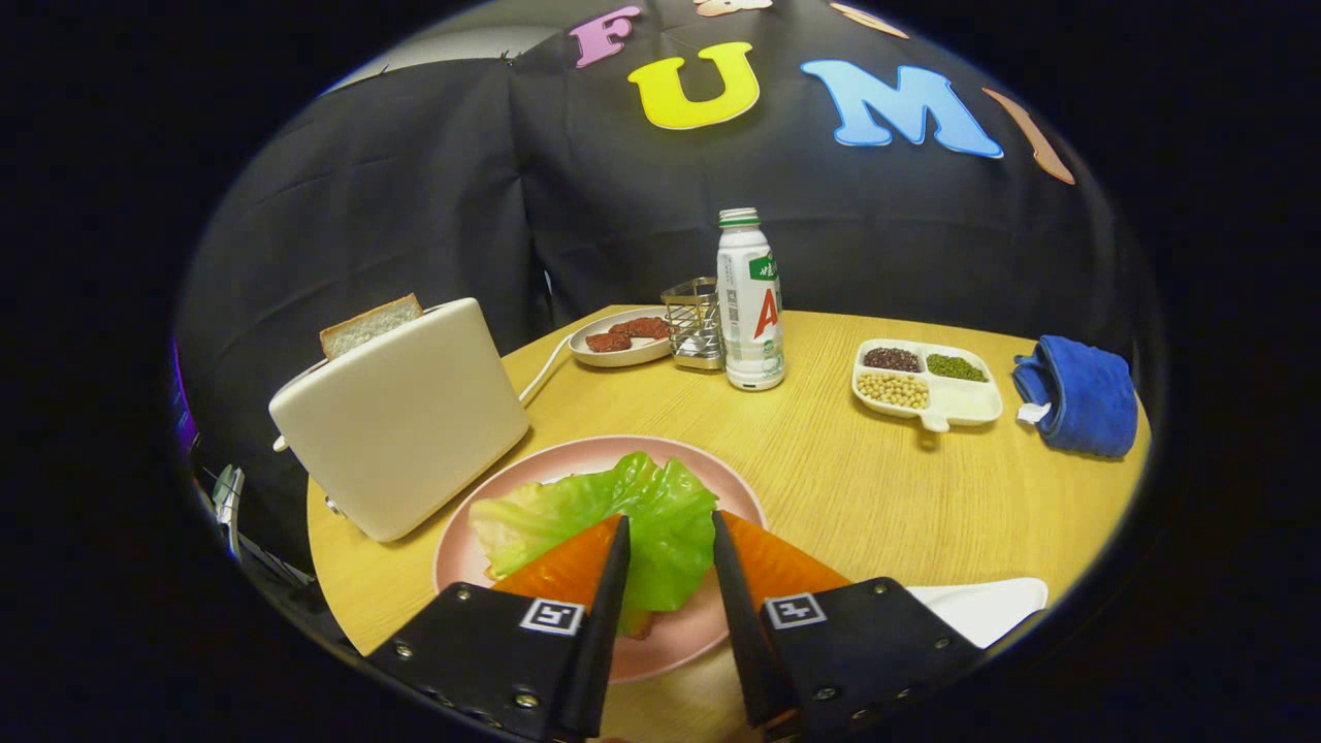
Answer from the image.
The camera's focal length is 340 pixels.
Wider than 3 inches? I mean the white bottle. Yes or no?
=> no
